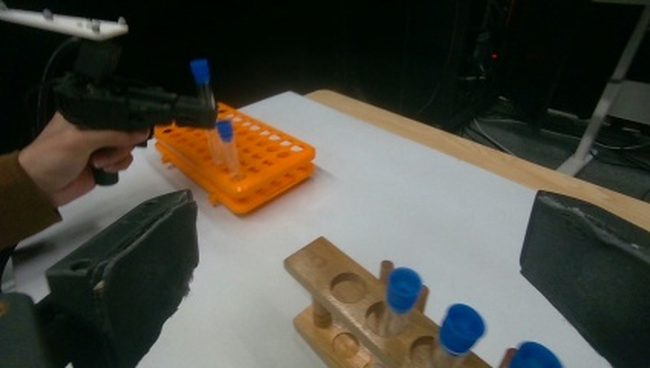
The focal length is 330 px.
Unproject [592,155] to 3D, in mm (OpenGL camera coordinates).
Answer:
(1256, 130, -1548)

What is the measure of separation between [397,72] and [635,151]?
3.915 ft

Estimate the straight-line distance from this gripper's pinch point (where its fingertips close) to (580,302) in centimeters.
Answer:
6.5

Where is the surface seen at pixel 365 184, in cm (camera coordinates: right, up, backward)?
(5.3, -0.2, -43.1)

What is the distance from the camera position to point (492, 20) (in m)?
1.80

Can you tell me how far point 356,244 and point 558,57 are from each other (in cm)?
153.4

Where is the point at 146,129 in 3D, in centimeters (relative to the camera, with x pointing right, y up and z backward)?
(-17.5, 5.3, -32.5)

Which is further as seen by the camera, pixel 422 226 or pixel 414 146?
pixel 414 146

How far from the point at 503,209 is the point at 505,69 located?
1893 mm

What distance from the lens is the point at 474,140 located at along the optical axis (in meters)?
1.77

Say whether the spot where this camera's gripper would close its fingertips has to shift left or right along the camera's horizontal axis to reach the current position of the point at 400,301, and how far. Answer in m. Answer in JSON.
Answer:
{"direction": "right", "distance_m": 0.027}

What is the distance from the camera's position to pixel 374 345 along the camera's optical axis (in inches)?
6.88

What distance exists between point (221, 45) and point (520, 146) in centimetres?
149.5

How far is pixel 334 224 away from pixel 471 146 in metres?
0.30

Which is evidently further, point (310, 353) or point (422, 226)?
point (422, 226)

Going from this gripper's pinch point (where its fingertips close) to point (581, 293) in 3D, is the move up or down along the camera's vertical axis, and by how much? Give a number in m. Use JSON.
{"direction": "down", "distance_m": 0.017}

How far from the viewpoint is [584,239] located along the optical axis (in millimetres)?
70

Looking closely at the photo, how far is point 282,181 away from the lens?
408 millimetres

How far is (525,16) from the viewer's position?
5.837 feet

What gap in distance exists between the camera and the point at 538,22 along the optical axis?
5.271ft

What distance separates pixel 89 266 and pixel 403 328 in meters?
0.16

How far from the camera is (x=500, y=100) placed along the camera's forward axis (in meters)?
2.08

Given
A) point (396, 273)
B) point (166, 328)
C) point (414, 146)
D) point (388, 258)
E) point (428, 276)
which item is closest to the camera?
point (396, 273)

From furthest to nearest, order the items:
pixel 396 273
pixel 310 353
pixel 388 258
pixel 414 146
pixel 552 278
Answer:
pixel 414 146, pixel 388 258, pixel 310 353, pixel 396 273, pixel 552 278

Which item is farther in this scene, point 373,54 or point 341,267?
point 373,54

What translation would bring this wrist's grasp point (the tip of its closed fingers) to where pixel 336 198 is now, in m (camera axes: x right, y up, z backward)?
(0.006, -0.012, -0.300)

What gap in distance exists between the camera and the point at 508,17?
72.03 inches
